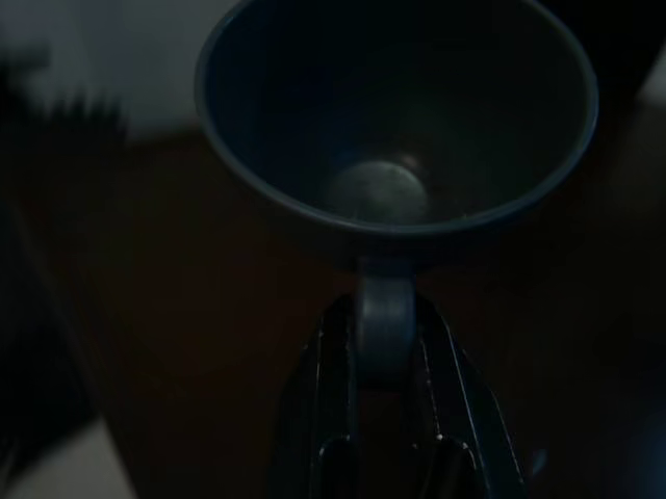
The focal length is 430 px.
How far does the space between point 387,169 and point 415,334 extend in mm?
92

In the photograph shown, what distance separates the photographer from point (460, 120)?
15.1cm

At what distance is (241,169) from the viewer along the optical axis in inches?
3.34

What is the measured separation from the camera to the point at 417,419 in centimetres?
7.5

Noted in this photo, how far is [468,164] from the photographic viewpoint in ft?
0.488

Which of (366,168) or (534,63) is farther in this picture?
(366,168)

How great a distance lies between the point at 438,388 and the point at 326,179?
10.3 centimetres

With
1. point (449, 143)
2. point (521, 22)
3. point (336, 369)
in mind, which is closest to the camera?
point (336, 369)

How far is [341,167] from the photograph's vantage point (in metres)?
0.165

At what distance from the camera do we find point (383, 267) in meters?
0.087

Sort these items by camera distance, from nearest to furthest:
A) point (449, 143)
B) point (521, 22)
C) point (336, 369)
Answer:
point (336, 369) < point (521, 22) < point (449, 143)

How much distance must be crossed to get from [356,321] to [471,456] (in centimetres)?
3.3

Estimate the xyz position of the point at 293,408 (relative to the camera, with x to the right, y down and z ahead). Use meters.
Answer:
(-0.008, 0.029, 0.075)

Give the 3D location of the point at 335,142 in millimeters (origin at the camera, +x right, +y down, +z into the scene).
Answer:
(-1, -40, 163)

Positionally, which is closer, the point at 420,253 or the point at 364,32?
the point at 420,253

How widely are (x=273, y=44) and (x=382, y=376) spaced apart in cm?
9.9

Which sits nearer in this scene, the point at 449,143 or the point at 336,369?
the point at 336,369

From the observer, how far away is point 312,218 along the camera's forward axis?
0.261ft

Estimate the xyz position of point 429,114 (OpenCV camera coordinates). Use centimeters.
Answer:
(3.4, -4.9, 15.7)

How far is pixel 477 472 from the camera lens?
2.50 inches

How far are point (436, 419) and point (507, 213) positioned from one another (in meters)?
0.038

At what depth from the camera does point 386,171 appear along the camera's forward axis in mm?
165

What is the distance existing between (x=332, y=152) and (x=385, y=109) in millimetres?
26
